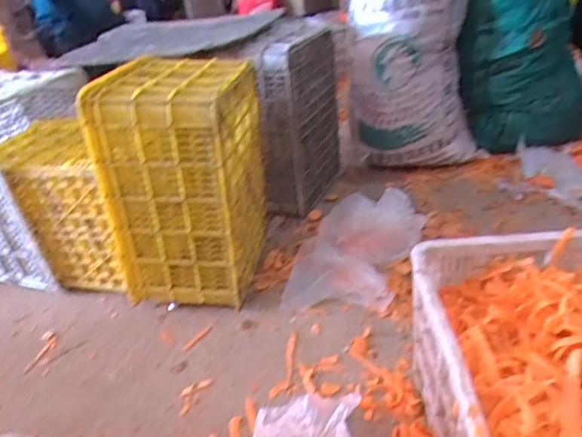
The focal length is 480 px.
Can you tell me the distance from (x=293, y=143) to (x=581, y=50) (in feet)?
3.516

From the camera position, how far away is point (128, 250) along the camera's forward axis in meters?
1.062

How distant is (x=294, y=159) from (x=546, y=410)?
3.073 feet

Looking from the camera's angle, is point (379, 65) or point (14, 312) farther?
point (379, 65)

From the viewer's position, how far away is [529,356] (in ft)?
2.119

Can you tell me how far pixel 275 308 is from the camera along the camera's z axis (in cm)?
112.8

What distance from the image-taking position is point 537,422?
1.937 ft

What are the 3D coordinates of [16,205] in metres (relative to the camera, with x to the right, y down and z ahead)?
(-0.646, -0.031, 1.125)

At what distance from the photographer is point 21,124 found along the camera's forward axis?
4.573ft

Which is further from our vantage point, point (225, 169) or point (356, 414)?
point (225, 169)

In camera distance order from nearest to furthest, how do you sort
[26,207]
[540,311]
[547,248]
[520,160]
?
[540,311], [547,248], [26,207], [520,160]

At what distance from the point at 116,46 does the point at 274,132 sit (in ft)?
1.773

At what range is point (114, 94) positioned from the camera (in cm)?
94.8

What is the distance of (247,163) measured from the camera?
3.676 feet

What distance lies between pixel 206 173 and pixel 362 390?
1.671 feet

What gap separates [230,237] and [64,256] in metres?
0.455

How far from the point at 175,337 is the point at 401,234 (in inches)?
24.77

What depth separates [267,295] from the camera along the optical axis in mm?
1157

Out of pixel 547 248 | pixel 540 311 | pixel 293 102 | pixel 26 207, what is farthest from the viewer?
pixel 293 102

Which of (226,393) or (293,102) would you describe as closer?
(226,393)

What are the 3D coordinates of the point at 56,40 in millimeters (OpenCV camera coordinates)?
(-1115, -849, 2273)

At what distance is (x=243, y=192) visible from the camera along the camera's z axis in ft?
3.540

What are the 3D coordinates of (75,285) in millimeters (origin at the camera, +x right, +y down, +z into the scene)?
(-553, 173, 1221)
